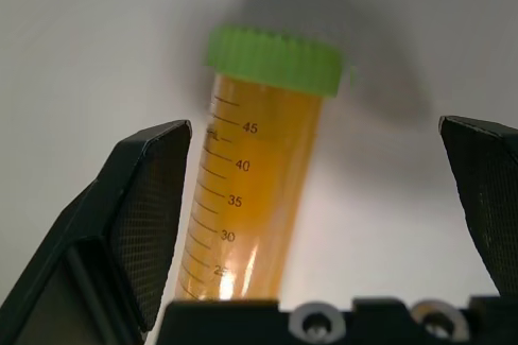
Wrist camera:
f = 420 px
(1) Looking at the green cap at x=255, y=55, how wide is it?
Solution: 1.3 cm
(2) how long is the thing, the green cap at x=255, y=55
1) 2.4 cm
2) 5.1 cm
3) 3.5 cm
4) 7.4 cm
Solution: 3)
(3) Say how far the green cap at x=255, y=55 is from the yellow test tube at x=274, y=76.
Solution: 0.7 cm
